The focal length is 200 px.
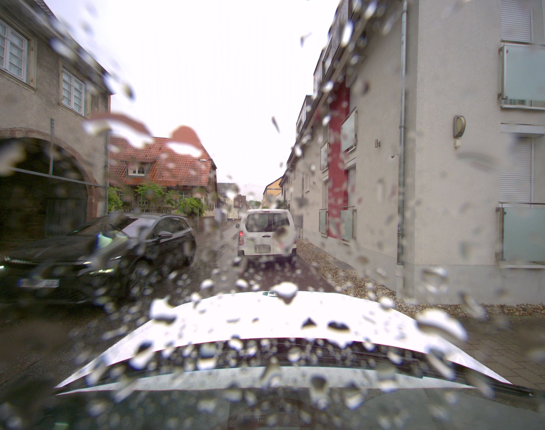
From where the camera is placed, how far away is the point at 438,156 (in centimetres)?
371

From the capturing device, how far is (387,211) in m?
4.40

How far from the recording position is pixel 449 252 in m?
3.69

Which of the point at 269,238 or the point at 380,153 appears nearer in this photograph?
the point at 380,153

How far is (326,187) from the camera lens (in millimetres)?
9388

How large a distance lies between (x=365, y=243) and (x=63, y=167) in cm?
1155

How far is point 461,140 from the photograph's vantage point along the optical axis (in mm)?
3735

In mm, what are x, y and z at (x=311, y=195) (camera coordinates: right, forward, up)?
(1995, 11613, 1034)

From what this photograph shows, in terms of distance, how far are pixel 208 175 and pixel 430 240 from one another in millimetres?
19581

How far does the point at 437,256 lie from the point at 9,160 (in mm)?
14425

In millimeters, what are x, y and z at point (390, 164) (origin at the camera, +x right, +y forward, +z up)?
(2428, 4342, 1042)

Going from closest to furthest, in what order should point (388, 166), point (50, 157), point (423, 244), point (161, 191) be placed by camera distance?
point (423, 244) < point (388, 166) < point (50, 157) < point (161, 191)

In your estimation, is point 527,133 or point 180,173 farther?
point 180,173

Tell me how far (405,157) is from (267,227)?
145 inches

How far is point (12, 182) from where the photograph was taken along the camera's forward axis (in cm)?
807

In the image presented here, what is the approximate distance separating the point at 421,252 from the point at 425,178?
1.33 m

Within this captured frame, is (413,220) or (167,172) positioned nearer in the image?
(413,220)

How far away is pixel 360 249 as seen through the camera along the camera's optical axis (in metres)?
5.75

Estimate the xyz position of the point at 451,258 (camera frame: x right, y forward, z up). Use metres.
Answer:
(3.20, 3.71, -0.80)

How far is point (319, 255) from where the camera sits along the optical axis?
26.4 feet

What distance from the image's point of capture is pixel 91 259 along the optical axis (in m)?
3.52

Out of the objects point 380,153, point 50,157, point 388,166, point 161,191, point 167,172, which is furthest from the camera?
point 167,172

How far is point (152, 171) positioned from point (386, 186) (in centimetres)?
2082
